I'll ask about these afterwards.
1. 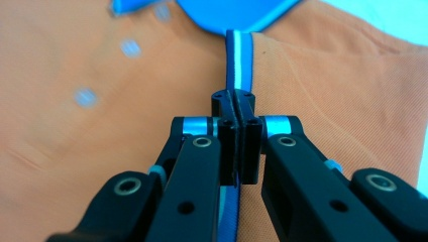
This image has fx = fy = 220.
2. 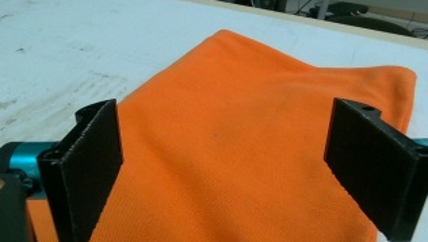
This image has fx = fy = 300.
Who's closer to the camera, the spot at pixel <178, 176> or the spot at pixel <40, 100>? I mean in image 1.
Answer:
The spot at pixel <178, 176>.
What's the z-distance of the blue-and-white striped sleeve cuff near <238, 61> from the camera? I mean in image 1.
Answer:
13.3 cm.
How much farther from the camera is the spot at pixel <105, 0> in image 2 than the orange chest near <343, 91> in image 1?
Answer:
33.9 cm.
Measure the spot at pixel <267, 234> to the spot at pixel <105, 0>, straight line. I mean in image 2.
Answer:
46.5 cm.
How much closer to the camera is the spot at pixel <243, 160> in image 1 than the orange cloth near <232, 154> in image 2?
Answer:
13.5 cm.
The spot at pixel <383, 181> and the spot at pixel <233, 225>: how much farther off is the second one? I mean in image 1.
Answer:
3.1 cm.
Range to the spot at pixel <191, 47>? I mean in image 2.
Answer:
37.0 cm.
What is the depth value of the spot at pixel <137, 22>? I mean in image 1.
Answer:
18.1 cm.
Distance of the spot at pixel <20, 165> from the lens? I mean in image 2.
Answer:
7.7 cm.
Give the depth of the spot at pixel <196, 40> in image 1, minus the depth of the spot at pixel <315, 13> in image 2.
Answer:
-192.6 cm.
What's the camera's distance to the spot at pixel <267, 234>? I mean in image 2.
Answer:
17.5 cm.
